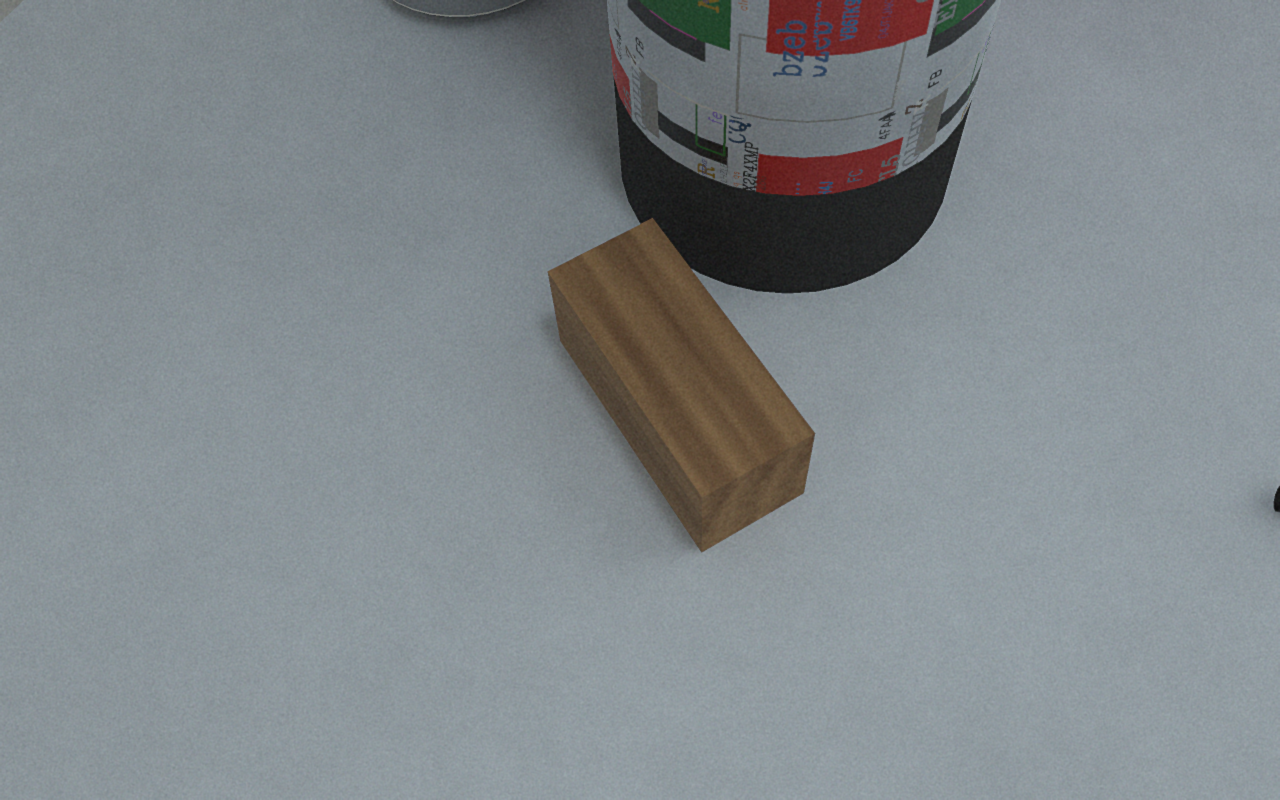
Q1. Taking depth into account, what's the distance between the block at [681, 384] and the spot at [832, 490]?
[1] 2.9 centimeters
[2] 4.8 centimeters
[3] 8.0 centimeters
[4] 13.3 centimeters
A1. [2]

Q2. Estimate how far from the lens the spot at [1215, 41] is.
[1] 34.7 centimeters
[2] 58.7 centimeters
A2. [1]

Q3. Determine whether the spot at [341, 188] or the spot at [820, 746] is closer to the camera.
[1] the spot at [820, 746]
[2] the spot at [341, 188]
A3. [1]

Q4. how far is it the spot at [820, 746] to the spot at [1210, 409]
[1] 12.5 centimeters
[2] 59.5 centimeters
[3] 27.2 centimeters
A4. [1]

Q5. Work out how far the block at [681, 384] is from the camera's viewpoint.
[1] 7.7 centimeters
[2] 14.3 centimeters
[3] 26.6 centimeters
[4] 4.1 centimeters
A5. [3]

Q6. What's the camera's distance to the spot at [605, 256]?
[1] 28.3 centimeters
[2] 16.4 centimeters
A6. [1]

